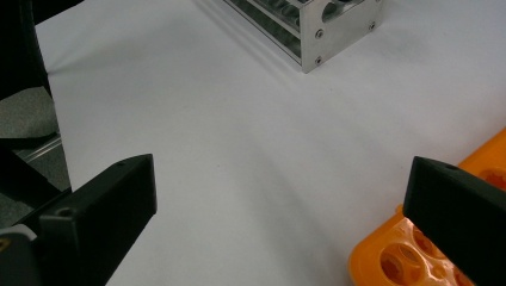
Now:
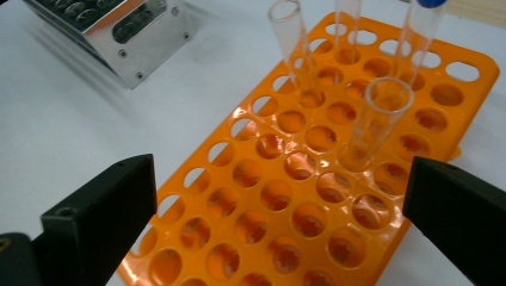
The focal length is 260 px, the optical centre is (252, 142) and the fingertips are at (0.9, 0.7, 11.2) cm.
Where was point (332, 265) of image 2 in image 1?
out of view
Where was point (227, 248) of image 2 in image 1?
out of view
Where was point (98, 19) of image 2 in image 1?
out of view
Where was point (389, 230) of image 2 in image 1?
out of view
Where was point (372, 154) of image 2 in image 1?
out of view
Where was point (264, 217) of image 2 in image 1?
out of view
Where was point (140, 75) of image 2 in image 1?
[319, 60]
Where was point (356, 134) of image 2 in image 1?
out of view
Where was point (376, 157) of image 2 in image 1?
out of view
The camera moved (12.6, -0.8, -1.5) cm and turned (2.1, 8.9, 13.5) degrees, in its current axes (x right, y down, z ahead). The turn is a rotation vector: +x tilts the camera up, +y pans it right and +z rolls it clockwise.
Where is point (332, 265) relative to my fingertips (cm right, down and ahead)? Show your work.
In image 1: out of view, so can't triangulate
Depth by eye ≈ 12.4 cm
Right of the camera = (x - centre x) * depth / focal length = (332 - 252) * 12.4 / 260 = 3.8 cm
Down from the camera = (y - centre y) * depth / focal length = (265 - 142) * 12.4 / 260 = 5.9 cm
Offset = (right, down, depth) - fingertips = (3.8, 5.9, 12.4) - (0.9, 0.7, 11.2) = (2.9, 5.2, 1.2) cm
Would closing now pinch that exact spot? no
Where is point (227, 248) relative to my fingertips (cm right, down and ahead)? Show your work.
In image 1: out of view, so can't triangulate
Depth by eye ≈ 13.9 cm
Right of the camera = (x - centre x) * depth / focal length = (227 - 252) * 13.9 / 260 = -1.3 cm
Down from the camera = (y - centre y) * depth / focal length = (248 - 142) * 13.9 / 260 = 5.7 cm
Offset = (right, down, depth) - fingertips = (-1.3, 5.7, 13.9) - (0.9, 0.7, 11.2) = (-2.2, 5.0, 2.7) cm
Would closing now pinch that exact spot? no
